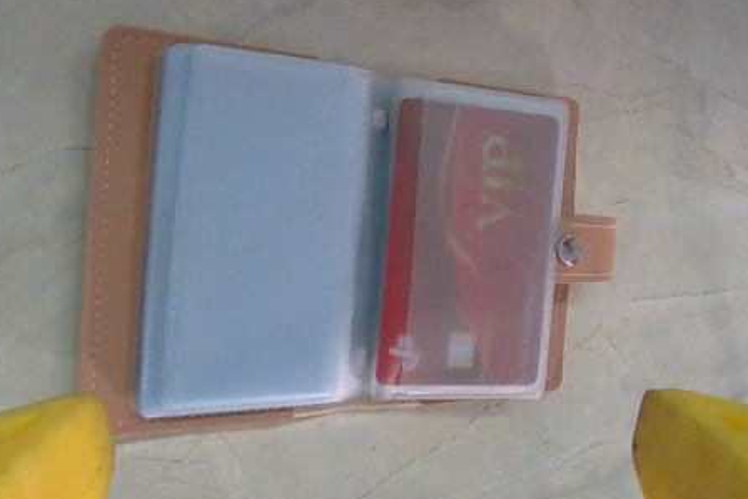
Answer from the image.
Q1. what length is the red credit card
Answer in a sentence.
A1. Taking its longest dimension, the red credit card measures about 8.6 cm.

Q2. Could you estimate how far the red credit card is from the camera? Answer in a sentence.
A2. The z-distance from the camera to the red credit card is 20.1 cm.

